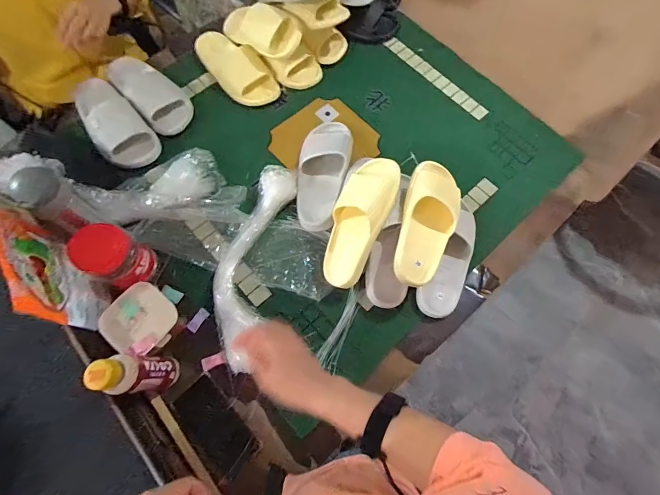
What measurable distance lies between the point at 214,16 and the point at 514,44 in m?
0.880

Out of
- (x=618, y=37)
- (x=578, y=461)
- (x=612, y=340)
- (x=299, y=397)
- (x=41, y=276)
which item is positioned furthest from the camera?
(x=612, y=340)

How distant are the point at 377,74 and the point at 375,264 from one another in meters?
0.556

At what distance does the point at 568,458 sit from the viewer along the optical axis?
3.843ft

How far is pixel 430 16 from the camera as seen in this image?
98.9 centimetres

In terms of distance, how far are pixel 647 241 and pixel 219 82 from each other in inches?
65.86

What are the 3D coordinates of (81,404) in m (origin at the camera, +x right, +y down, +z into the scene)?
(-0.385, 0.246, 0.615)

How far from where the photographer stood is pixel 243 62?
2.946ft

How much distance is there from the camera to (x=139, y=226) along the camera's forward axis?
78.6 centimetres

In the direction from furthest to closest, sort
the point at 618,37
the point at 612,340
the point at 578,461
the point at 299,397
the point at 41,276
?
the point at 612,340 > the point at 578,461 > the point at 618,37 > the point at 41,276 > the point at 299,397

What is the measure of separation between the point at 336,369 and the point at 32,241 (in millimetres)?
524

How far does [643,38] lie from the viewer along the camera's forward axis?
0.844m

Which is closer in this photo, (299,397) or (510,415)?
(299,397)

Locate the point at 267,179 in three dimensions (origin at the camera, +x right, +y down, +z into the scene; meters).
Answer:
(-0.122, -0.137, 0.752)

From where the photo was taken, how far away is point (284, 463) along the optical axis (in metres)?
0.627

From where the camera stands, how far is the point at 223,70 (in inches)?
35.67

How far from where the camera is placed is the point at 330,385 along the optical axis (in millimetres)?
431

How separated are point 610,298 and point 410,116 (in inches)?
45.14

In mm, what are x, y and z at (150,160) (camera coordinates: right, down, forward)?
(-400, -196, 872)

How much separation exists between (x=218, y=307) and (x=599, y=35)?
112.2 cm

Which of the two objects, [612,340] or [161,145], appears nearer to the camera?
[161,145]

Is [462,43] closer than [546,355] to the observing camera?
Yes

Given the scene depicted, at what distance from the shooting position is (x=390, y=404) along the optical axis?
39.4cm
